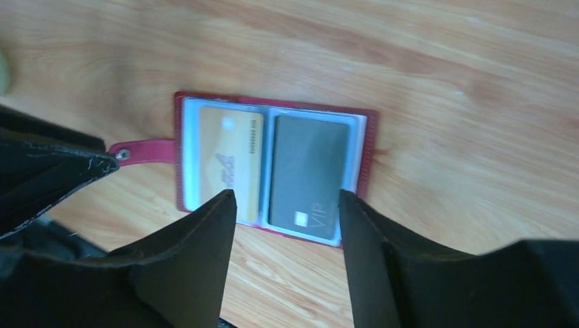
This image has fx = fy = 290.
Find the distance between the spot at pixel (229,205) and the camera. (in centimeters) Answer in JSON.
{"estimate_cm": 13.5}
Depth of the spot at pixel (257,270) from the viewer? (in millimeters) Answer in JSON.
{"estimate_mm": 255}
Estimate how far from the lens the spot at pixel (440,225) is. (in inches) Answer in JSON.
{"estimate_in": 7.7}
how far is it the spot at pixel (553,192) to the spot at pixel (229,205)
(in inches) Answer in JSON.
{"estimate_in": 7.3}
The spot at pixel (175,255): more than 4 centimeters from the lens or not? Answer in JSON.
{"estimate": true}
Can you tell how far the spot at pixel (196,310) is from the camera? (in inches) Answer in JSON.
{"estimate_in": 3.4}
